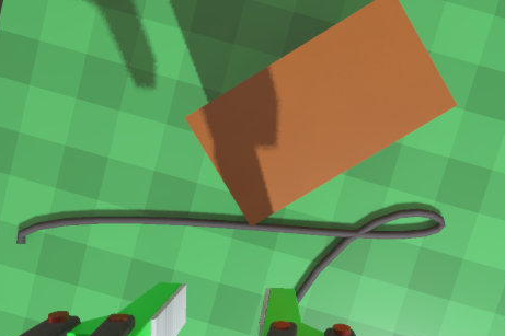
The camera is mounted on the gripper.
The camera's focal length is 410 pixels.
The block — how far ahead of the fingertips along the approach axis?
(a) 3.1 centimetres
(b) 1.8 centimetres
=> b
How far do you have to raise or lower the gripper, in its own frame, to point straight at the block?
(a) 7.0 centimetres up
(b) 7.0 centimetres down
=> a
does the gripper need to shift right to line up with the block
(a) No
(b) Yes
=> b
